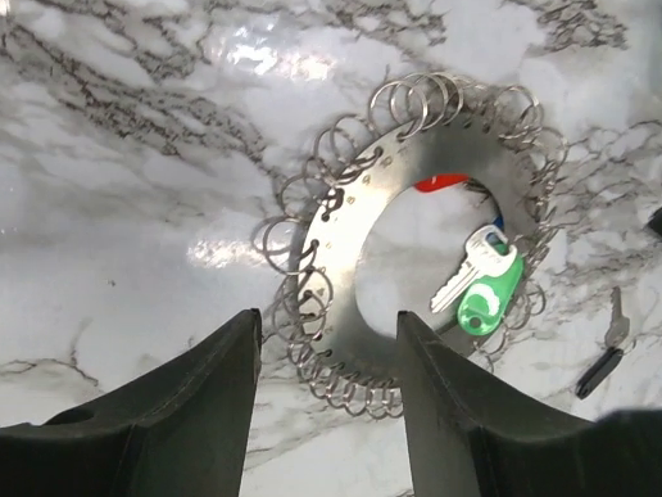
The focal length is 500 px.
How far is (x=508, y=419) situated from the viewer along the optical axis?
0.070 m

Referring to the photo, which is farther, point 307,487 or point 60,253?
point 307,487

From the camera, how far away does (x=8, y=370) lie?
173mm

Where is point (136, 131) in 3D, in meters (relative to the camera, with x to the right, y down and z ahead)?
(-0.064, -0.038, 0.167)

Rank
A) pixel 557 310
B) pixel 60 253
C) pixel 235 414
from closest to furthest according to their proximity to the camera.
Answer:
1. pixel 235 414
2. pixel 60 253
3. pixel 557 310

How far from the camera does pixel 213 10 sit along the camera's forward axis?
0.165 meters

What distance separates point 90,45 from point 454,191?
0.161 m

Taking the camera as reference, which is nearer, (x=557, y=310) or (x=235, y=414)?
(x=235, y=414)

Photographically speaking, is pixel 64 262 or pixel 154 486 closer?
pixel 154 486

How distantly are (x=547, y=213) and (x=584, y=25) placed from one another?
0.313 feet

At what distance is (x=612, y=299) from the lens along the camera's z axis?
0.335m

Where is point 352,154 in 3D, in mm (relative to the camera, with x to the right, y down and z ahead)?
(9, -38, 206)

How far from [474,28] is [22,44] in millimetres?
167

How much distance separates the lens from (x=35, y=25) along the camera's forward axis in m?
0.146

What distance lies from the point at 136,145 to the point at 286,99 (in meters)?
0.055

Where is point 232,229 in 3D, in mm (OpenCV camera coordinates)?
(-37, -7, 193)

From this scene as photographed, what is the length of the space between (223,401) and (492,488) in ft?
0.218

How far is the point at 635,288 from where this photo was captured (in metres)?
0.345

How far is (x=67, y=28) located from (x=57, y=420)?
122 mm

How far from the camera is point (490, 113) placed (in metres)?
0.232

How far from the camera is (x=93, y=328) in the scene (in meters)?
0.181

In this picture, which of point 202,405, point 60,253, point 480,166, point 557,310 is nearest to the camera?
point 202,405

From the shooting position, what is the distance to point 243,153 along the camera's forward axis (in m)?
0.185
